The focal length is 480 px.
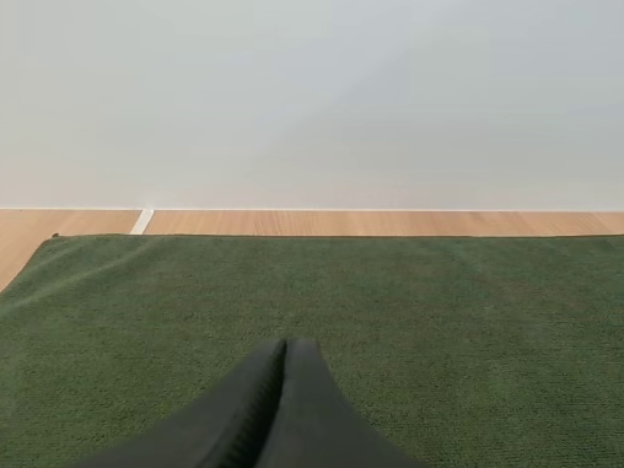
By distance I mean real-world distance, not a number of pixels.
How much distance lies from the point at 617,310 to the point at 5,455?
1.343ft

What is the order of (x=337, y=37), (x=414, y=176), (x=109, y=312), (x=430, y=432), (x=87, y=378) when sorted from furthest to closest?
1. (x=414, y=176)
2. (x=337, y=37)
3. (x=109, y=312)
4. (x=87, y=378)
5. (x=430, y=432)

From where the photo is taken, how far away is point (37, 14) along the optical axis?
0.402 metres

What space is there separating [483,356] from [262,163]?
0.898ft

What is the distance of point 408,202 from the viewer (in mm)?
494

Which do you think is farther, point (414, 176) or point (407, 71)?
point (414, 176)

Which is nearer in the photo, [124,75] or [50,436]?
[50,436]

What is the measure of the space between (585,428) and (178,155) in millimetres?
397

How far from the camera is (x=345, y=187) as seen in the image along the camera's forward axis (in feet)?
1.592

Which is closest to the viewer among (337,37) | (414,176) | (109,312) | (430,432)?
(430,432)

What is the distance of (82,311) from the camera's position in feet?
1.150

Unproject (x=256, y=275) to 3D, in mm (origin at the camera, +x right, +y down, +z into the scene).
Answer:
(-45, 34, 391)

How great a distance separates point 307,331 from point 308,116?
211mm

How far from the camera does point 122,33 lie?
410mm

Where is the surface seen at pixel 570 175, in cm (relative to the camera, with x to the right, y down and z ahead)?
(26.9, -6.1, 47.9)

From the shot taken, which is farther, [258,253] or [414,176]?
[414,176]

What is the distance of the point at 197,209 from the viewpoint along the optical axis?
0.496 metres

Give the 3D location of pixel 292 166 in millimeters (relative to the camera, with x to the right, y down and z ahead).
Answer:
(-18, -66, 474)

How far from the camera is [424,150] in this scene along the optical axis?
466 mm

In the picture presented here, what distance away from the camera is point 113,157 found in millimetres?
468

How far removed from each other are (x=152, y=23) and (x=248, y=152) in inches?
5.31

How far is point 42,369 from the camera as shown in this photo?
30.3 centimetres

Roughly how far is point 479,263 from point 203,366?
0.802ft
